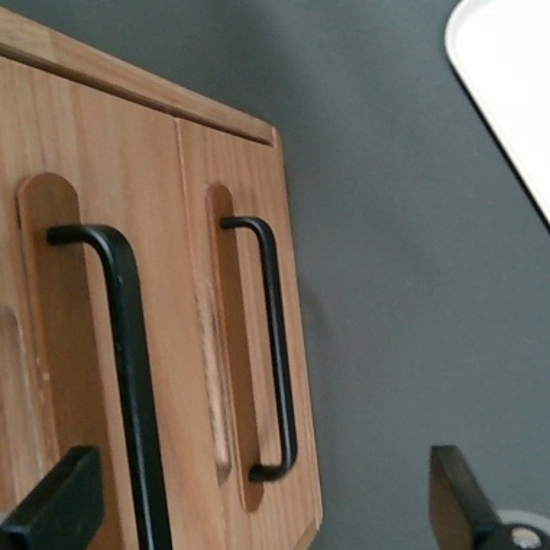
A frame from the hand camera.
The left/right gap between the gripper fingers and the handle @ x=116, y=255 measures 5.6 centimeters to the left.
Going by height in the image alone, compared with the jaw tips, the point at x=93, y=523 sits lower.
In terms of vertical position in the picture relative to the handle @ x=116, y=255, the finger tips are further down.
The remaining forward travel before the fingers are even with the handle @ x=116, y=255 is 5.6 centimeters.
